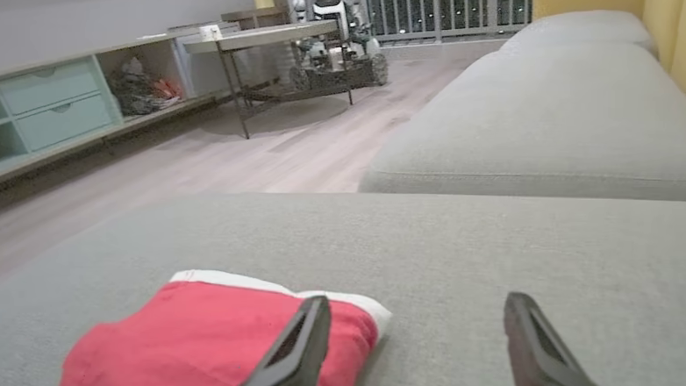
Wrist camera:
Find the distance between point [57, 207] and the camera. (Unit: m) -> around 1.859 meters
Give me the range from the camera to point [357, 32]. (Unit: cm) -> around 289.4 centimeters
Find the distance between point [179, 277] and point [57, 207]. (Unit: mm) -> around 1844 millimeters
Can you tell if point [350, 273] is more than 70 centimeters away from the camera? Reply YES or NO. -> NO
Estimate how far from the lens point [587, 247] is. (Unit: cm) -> around 30.5 centimeters
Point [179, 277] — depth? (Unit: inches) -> around 12.2 inches
